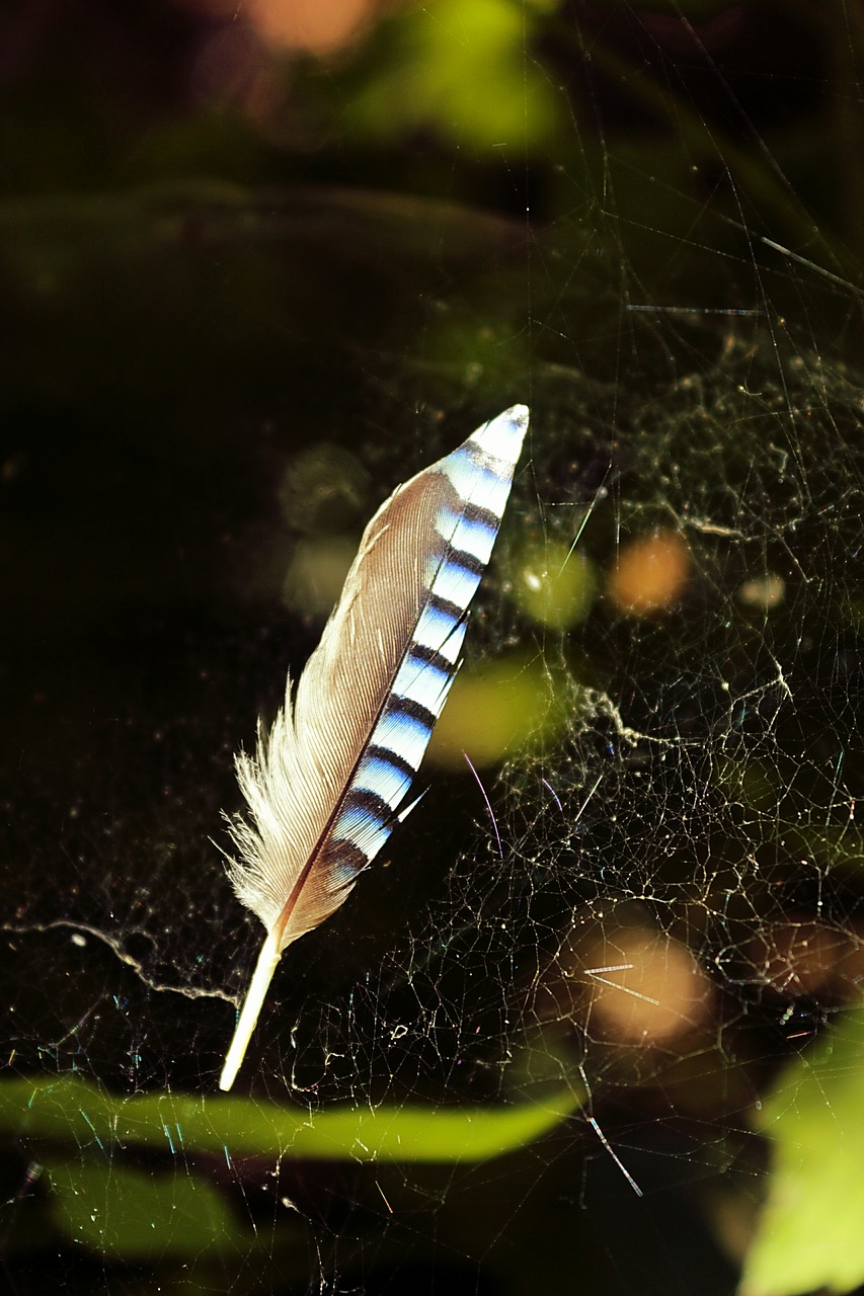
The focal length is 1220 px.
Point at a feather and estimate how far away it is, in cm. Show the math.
Location: (365, 702)
Endpoints: (220, 1085), (516, 406)
Apparent size = √((516 - 220)² + (1085 - 406)²) = 741 px
Actual size ≈ 5.4 cm
Depth = focal length · actual size / apparent size = 1220 · 5.4 / 741 = 8.9 cm
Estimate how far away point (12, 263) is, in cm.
11.3
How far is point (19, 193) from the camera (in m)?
0.112
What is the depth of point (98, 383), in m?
0.114
